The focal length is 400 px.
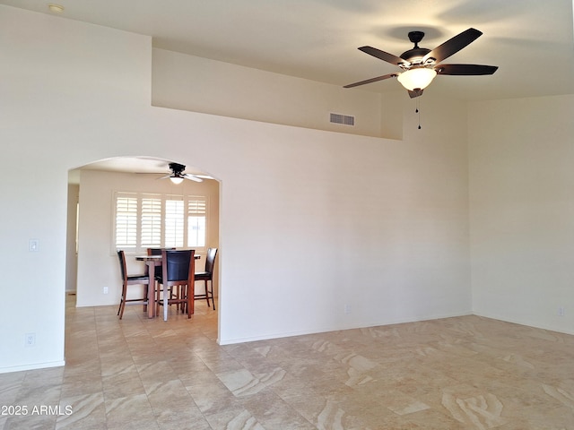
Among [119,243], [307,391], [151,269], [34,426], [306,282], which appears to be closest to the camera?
[34,426]

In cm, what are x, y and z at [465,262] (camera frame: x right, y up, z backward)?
(286, -76, -638)

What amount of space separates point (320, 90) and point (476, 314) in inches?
169

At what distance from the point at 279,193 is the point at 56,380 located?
301 centimetres

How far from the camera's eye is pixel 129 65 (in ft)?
13.9

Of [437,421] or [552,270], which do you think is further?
[552,270]

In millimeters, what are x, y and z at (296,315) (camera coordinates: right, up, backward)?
(120, -1289, -5070)

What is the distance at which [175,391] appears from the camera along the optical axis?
10.6 ft

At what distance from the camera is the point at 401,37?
399cm

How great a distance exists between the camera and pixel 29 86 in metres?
3.82

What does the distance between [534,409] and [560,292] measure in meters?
3.06

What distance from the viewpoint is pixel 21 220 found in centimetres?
373

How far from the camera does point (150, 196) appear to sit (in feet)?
25.0

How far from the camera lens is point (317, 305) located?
5227mm

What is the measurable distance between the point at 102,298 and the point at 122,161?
8.59 ft

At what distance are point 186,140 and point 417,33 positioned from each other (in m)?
2.65

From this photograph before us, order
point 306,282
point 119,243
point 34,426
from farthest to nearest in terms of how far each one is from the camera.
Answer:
point 119,243
point 306,282
point 34,426

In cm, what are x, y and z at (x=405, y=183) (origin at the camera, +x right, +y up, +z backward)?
(179, 48, -597)

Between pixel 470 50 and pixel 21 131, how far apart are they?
15.0 ft

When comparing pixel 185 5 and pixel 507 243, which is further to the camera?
pixel 507 243

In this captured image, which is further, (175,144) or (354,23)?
(175,144)

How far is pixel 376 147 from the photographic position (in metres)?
5.77

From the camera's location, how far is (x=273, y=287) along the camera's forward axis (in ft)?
16.2
